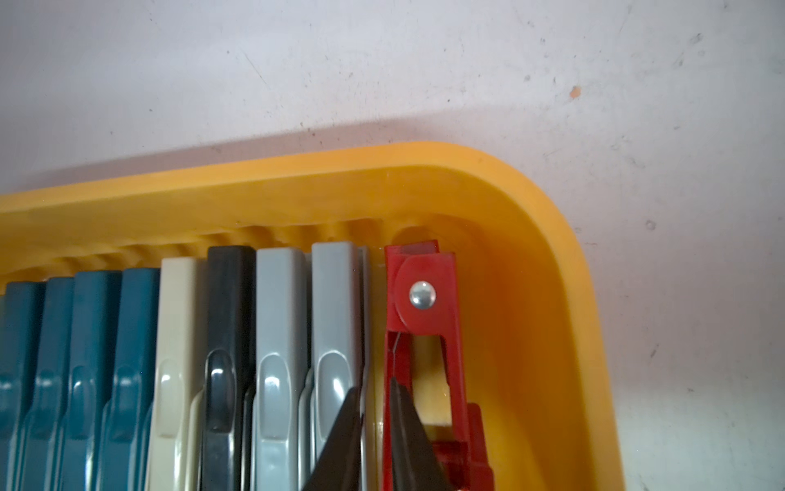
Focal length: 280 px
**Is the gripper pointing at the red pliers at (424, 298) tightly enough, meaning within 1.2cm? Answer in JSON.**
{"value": false}

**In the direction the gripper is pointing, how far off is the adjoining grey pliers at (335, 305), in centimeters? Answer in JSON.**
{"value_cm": 4.7}

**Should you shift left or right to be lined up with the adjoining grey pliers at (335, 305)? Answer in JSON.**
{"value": "left"}

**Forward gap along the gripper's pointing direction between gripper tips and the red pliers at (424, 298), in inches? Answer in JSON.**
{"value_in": 0.9}

